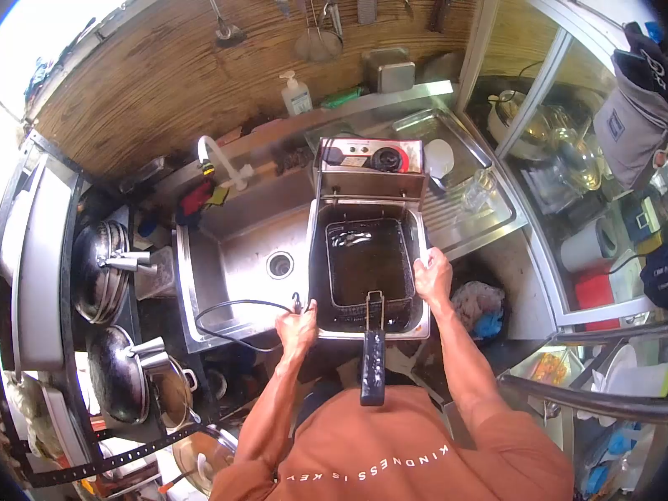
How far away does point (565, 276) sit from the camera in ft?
2.093

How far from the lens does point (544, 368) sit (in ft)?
1.735

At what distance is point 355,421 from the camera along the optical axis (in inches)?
13.25

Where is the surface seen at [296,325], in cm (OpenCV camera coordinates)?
(-7.1, 14.4, 47.4)

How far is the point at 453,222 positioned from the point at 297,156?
1.834 feet

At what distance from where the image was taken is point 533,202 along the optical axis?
0.717 meters

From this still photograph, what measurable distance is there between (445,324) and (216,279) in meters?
0.899

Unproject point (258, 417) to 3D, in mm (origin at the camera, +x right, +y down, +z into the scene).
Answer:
(-134, 297, 372)

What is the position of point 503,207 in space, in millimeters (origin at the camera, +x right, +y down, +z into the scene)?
(563, -143, 713)

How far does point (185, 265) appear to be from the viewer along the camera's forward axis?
0.779 metres

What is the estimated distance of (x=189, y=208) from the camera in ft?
2.715

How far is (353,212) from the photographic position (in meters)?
0.614

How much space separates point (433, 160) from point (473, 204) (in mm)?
185

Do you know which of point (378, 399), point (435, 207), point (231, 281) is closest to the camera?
point (378, 399)

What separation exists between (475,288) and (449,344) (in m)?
0.884

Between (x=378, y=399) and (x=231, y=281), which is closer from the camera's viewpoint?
(x=378, y=399)

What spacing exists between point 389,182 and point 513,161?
60.7cm

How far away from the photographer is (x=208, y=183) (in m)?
0.825

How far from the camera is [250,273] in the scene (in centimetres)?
101.3

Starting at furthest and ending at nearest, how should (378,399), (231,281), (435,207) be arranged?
(231,281) → (435,207) → (378,399)

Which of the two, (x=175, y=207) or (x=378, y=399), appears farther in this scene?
(x=175, y=207)

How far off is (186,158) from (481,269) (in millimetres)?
1413
